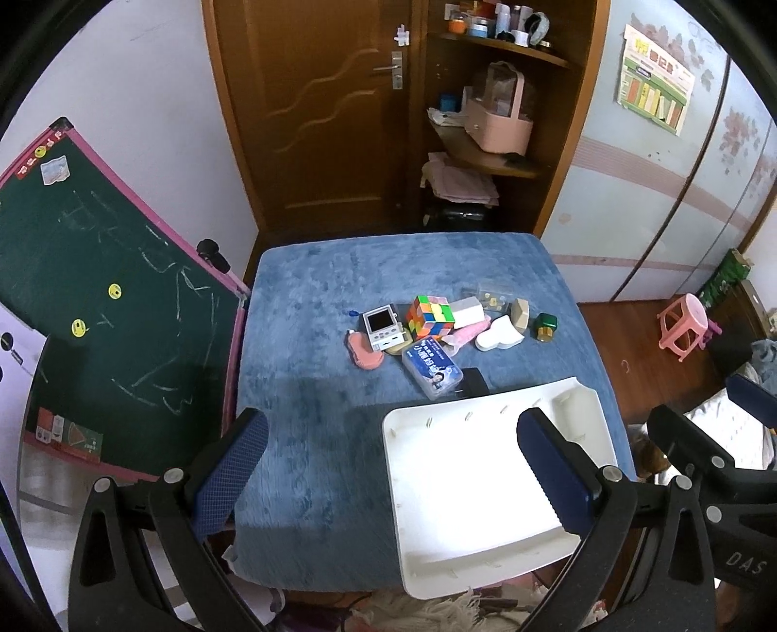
[request] Say the depth of the green chalkboard.
[reply] The depth is 0.372 metres.
[request] Say the depth of the multicoloured puzzle cube.
[reply] The depth is 0.437 metres.
[request] How broad is the multicoloured puzzle cube?
[reply] About 0.072 metres, judging by the image.
[request] How far is the green chalkboard near (144, 378) away from the multicoloured puzzle cube near (430, 317)?
[reply] ~0.488 metres
